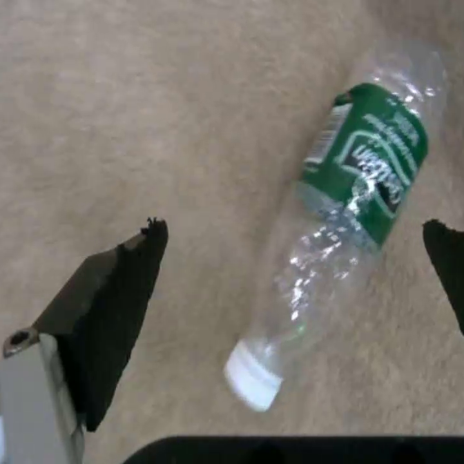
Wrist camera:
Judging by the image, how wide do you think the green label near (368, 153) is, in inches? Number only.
2.2

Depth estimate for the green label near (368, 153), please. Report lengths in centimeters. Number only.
16.9

